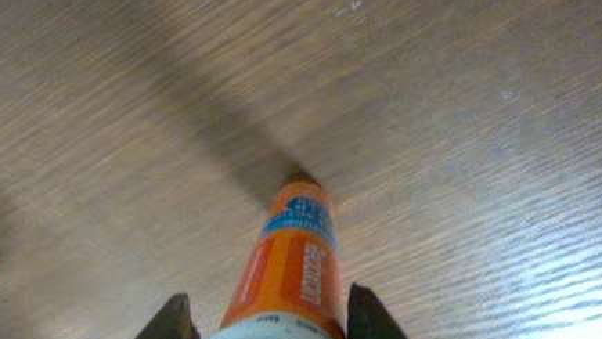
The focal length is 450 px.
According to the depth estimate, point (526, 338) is 218 mm from the camera.
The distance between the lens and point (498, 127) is 196 mm.
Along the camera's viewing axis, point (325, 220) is 166 mm out.
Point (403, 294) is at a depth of 217 mm.
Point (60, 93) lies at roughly 207 mm from the camera.
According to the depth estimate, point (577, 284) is 210 mm from the camera.
